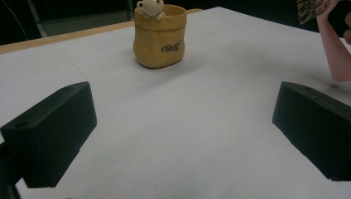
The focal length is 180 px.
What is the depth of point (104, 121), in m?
0.195
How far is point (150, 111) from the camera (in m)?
0.211
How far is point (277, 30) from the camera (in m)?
0.474
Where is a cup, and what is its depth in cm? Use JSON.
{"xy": [159, 36], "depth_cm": 25.2}
